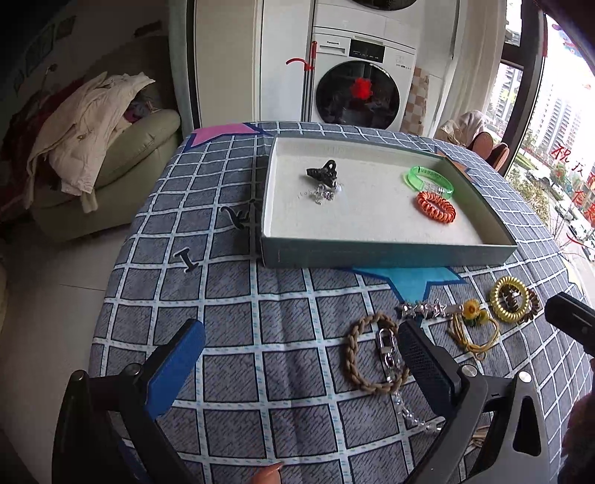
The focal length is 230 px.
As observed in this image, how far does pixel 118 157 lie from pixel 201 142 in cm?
56.9

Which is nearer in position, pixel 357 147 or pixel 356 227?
pixel 356 227

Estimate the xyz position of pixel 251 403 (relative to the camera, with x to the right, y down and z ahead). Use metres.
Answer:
(-0.031, 0.093, 0.120)

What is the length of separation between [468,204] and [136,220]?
0.450 metres

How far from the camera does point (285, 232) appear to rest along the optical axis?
21.3cm

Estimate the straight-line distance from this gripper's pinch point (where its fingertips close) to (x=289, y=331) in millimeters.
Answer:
31

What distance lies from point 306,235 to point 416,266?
108 mm

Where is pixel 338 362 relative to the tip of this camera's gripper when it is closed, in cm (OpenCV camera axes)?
(2.6, 3.8, 1.1)

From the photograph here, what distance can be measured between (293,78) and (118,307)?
1.322 m

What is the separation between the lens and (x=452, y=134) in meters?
0.839

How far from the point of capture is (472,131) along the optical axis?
2.478 ft

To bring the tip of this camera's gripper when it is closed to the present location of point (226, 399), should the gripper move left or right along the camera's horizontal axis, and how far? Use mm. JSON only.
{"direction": "left", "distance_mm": 47}

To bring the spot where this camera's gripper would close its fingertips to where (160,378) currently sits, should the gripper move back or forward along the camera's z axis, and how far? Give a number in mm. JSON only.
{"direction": "back", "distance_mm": 70}

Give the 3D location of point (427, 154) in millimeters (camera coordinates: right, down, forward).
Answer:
(212, -168, 315)

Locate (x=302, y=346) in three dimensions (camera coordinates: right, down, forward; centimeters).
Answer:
(0.1, 6.2, 14.7)

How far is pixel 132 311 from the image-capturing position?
0.498 ft

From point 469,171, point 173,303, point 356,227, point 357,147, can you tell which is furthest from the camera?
point 469,171

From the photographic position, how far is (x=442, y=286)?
0.608ft

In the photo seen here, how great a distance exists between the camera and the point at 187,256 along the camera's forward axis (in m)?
0.194

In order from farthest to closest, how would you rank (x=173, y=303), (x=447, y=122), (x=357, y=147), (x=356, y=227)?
(x=447, y=122) > (x=357, y=147) > (x=356, y=227) > (x=173, y=303)

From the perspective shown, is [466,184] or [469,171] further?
[469,171]

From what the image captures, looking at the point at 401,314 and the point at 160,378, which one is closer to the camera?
the point at 160,378

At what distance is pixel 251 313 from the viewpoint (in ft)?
0.530

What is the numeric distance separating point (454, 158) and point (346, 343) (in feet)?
1.701

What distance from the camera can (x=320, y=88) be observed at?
100.5 centimetres

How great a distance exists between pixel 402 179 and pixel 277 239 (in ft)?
0.777

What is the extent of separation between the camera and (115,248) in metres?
0.847
